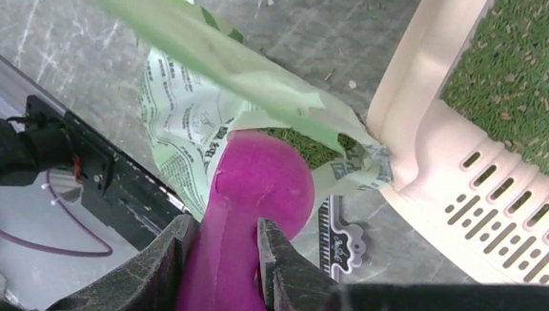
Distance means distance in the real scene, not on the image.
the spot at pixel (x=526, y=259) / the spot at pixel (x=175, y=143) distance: 272 mm.
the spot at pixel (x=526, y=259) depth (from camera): 256 mm.
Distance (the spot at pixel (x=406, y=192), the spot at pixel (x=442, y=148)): 36 mm.
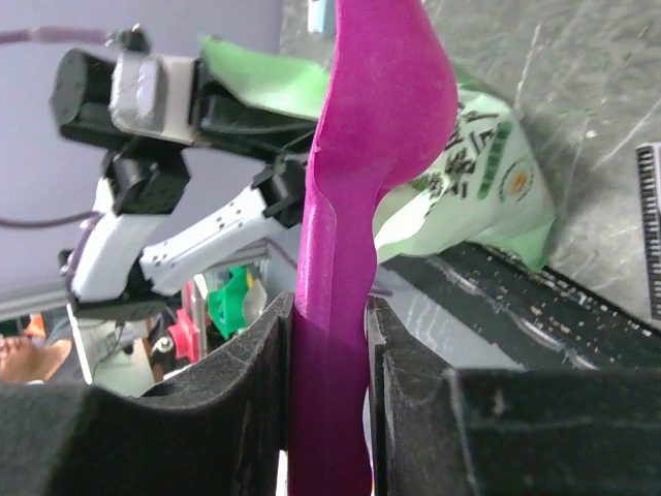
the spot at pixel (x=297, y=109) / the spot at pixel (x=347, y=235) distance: 205 mm.
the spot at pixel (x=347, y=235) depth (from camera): 131 mm.
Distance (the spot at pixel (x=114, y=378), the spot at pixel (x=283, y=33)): 800 mm.
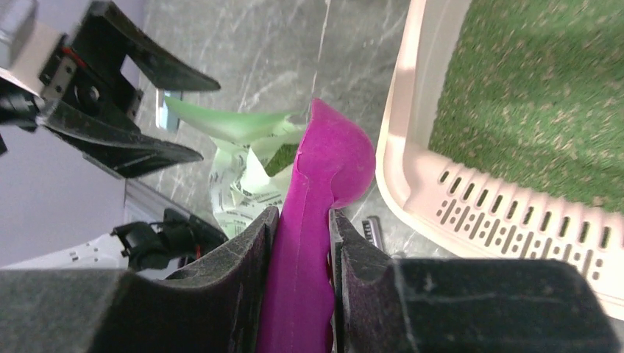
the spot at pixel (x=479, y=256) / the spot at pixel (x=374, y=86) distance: 239 mm.
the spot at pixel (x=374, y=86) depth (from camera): 411 mm.
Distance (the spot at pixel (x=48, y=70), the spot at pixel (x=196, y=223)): 443 mm.
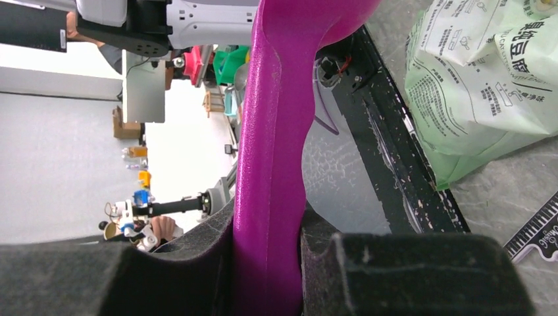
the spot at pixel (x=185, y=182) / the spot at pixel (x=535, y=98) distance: 2747 mm.
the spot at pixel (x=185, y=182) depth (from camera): 2703 mm.
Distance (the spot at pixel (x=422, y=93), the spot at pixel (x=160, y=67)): 944 mm.
